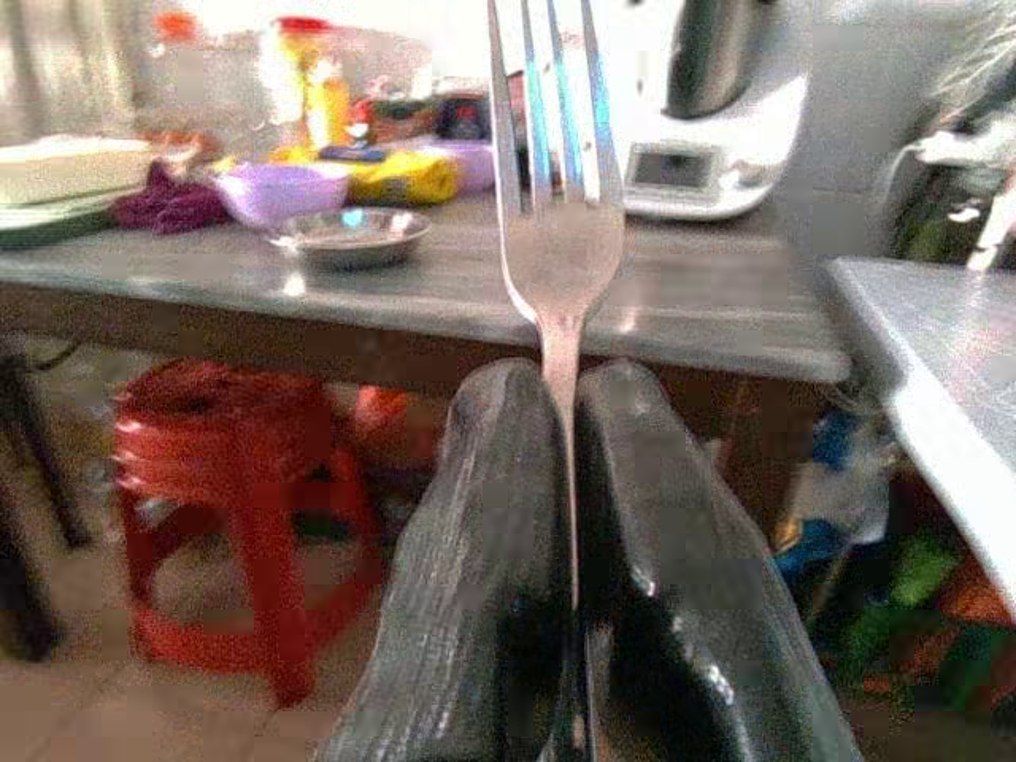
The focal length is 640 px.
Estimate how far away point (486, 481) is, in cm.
6.6
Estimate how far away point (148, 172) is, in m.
0.781
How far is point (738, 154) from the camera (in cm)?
78.7
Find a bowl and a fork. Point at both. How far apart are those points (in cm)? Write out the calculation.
Bowl: at (262, 194), depth ≈ 68.1 cm
Fork: at (562, 245), depth ≈ 11.7 cm
Gap in the image plane ≈ 31.6 cm
Depth gap = 68.1 - 11.7 = 56.4 cm
Straight-line distance = sqrt(gap in the image plane^2 + depth gap^2) = sqrt(31.6^2 + 56.4^2) = 64.6 cm
